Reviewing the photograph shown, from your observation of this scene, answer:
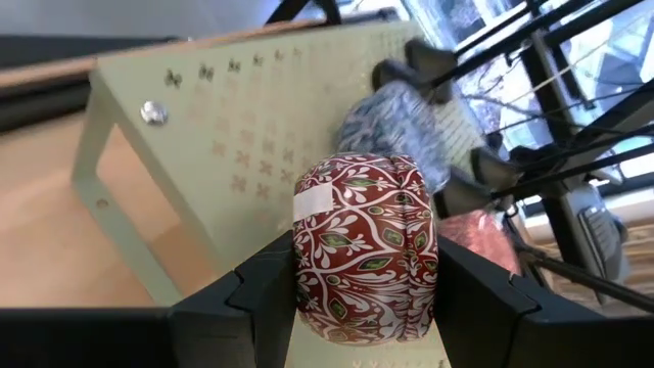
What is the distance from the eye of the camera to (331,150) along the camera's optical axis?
181mm

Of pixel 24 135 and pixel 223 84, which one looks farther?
pixel 24 135

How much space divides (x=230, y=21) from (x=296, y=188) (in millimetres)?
1678

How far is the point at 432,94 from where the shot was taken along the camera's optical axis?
0.24 metres

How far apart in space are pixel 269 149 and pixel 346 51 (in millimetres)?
113

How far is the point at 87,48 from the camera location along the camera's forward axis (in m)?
0.56

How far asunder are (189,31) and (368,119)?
146.4 cm

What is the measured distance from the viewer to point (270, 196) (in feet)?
0.47

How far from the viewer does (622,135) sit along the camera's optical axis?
1.633 ft

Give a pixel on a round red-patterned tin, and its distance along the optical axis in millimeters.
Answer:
(362, 240), 85 millimeters

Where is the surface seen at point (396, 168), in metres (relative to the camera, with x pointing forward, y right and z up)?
(0.095, 0.019, 0.006)

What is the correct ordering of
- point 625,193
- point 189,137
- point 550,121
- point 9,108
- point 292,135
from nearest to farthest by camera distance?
point 189,137 → point 292,135 → point 9,108 → point 550,121 → point 625,193

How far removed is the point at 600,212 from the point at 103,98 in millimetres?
1318

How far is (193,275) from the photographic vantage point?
0.24 meters

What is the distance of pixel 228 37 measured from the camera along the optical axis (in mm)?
321

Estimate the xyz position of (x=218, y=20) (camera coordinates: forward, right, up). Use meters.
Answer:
(1.478, -0.503, 0.748)

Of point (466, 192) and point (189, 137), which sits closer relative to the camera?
point (189, 137)

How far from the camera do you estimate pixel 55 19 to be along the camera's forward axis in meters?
1.02
